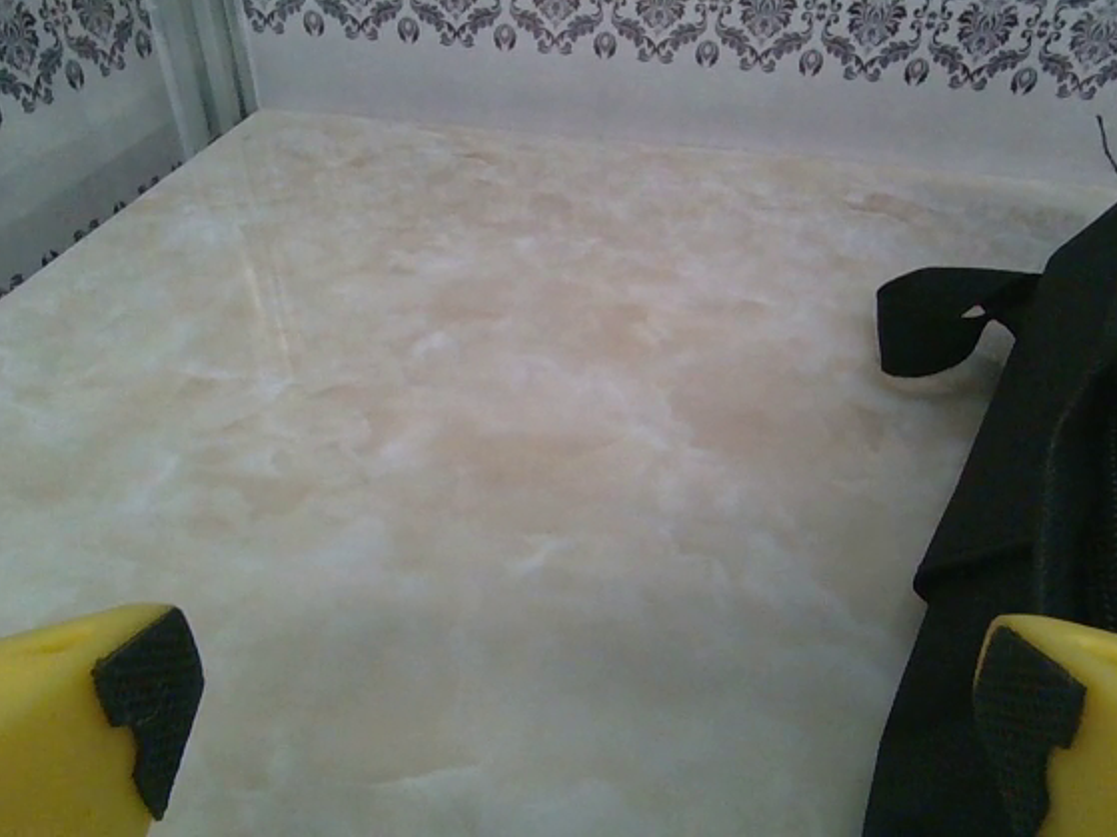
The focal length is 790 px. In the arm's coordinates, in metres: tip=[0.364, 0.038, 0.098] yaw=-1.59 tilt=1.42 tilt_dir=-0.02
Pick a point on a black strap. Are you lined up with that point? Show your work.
Black strap: at (942, 308)
Going straight down, the gripper lands: below the picture
Gap right in the picture: about 0.126 m
Gap up in the picture: about 0.176 m
Picture right, in the arm's axes = (cos(yaw), sin(yaw)) = (cos(-1.59), sin(-1.59)) = (-0.019, -1.000)
Picture up, in the arm's axes = (-sin(yaw), cos(yaw)) = (1.000, -0.019)
Move = gap right * picture right + gap up * picture up = 0.126 * (-0.019, -1.000) + 0.176 * (1.000, -0.019) = (0.174, -0.129) m
Target = tip + move = (0.364, 0.038) + (0.174, -0.129) = (0.538, -0.091) m
Distance to move = sqrt(0.174^2 + (-0.129)^2) = 0.217 m
Lined up (within 0.02 m)? 0.217 >= 0.02, so no
